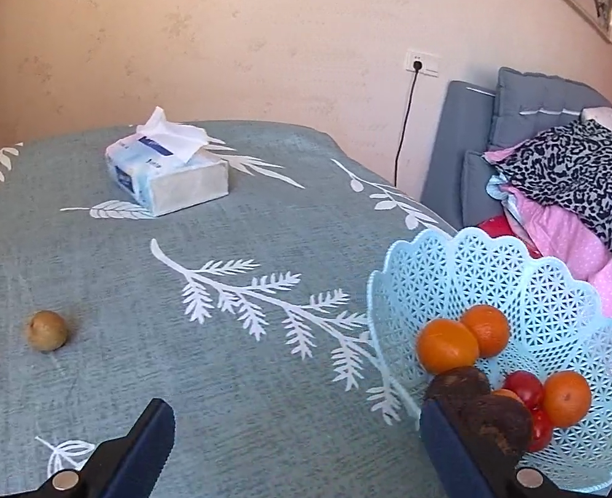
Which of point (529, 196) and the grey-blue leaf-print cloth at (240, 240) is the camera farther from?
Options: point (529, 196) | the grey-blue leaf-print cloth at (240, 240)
point (529, 196)
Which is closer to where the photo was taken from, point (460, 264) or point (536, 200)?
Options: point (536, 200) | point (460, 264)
point (460, 264)
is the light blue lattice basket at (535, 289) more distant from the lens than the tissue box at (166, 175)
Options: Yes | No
No
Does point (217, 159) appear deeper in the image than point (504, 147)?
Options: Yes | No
No
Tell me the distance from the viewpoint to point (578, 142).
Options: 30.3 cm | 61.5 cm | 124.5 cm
124.5 cm
